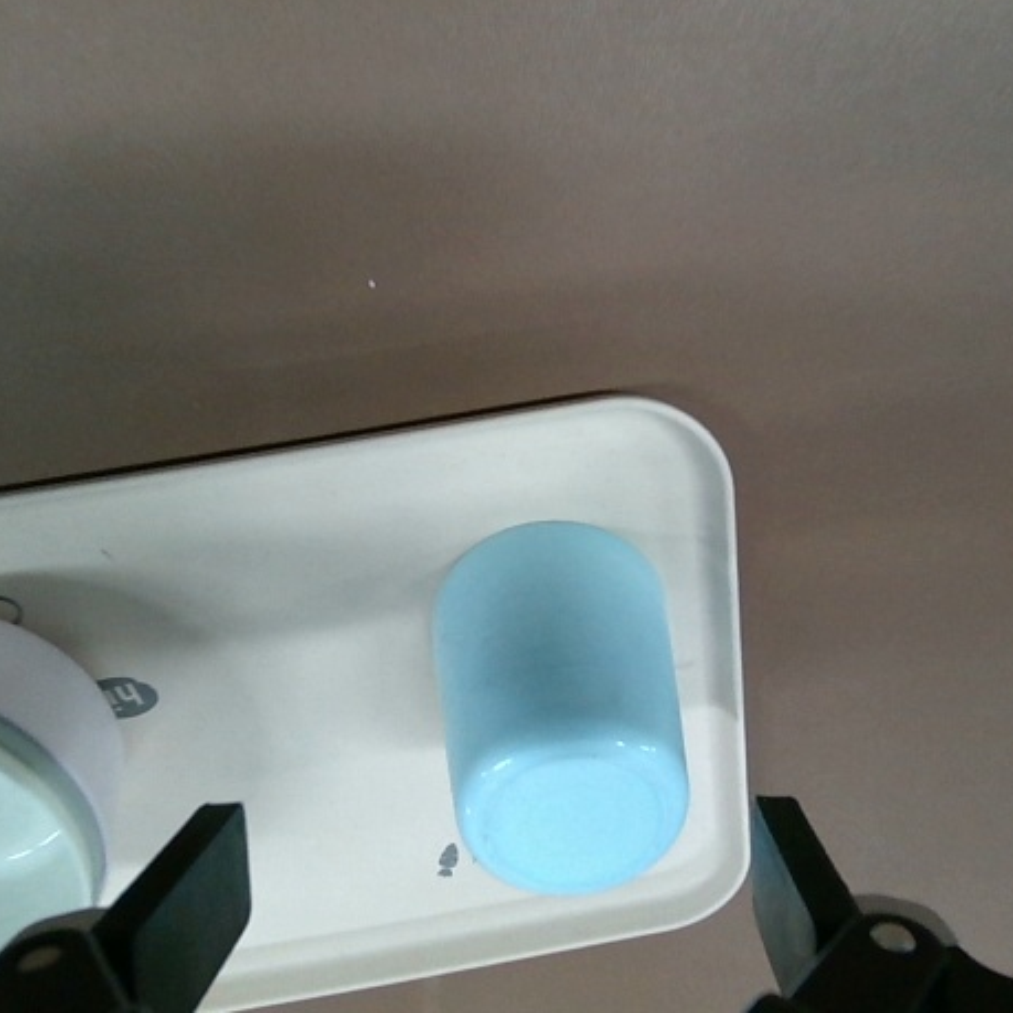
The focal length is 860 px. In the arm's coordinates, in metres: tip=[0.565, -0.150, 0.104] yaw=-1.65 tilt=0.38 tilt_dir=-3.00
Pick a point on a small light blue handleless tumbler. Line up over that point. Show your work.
Small light blue handleless tumbler: at (555, 658)
Going straight down, the gripper lands at: (493, 584)
Gap right in the image ~ 0.014 m
Gap up in the image ~ -0.004 m
Image right, in the arm's axes = (cos(yaw), sin(yaw)) = (cos(-1.65), sin(-1.65)) = (-0.079, -0.997)
Image up, in the arm's axes = (-sin(yaw), cos(yaw)) = (0.997, -0.079)
Move = gap right * image right + gap up * image up = 0.014 * (-0.079, -0.997) + (-0.004) * (0.997, -0.079) = (-0.005, -0.014) m
New position = tip + move = (0.565, -0.150) + (-0.005, -0.014) = (0.560, -0.164) m
Length of the move = sqrt((-0.005)**2 + (-0.014)**2) = 0.015 m
Lined up to begin with (within 0.02 m)? 0.015 < 0.02, so yes
